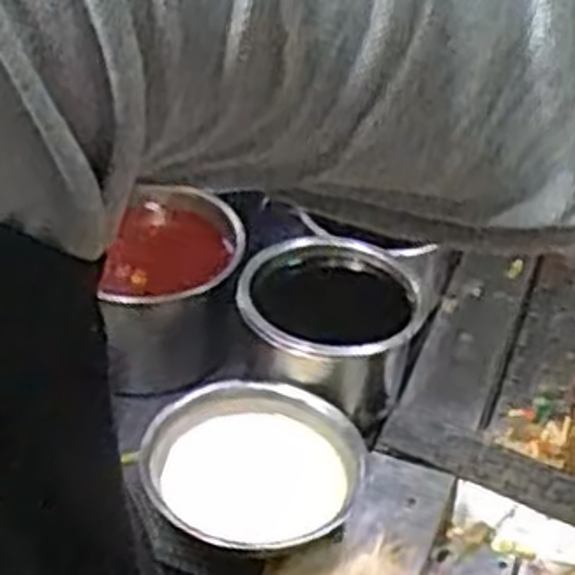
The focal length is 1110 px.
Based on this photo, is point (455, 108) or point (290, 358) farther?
point (290, 358)

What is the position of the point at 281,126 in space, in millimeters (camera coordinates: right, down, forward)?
(-1, -31, 225)

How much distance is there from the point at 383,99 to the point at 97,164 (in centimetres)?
5.6

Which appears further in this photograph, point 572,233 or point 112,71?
point 572,233

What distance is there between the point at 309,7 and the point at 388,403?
0.794 metres

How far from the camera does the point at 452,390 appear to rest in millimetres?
1031

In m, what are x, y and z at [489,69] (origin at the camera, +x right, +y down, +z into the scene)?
(0.040, -0.042, 0.221)

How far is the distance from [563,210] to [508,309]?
83.8 cm

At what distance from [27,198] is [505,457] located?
0.761 meters

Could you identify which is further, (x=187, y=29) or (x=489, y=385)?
(x=489, y=385)

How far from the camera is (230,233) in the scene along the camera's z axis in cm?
96.2

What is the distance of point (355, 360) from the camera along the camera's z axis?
89.8 cm

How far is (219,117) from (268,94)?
0.043ft

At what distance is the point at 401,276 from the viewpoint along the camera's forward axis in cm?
96.4

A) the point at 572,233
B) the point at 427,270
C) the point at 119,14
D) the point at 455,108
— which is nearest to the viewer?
the point at 119,14

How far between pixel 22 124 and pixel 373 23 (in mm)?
65

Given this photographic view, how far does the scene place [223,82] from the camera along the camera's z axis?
20.9 cm

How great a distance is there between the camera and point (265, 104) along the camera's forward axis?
0.216m

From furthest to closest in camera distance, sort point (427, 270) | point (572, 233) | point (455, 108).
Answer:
point (427, 270) → point (572, 233) → point (455, 108)

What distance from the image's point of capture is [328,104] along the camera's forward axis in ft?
0.714

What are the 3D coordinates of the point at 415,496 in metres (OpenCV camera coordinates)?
(0.107, 0.175, 0.917)

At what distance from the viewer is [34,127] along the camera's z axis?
20.4cm

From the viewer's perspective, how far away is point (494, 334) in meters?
1.057
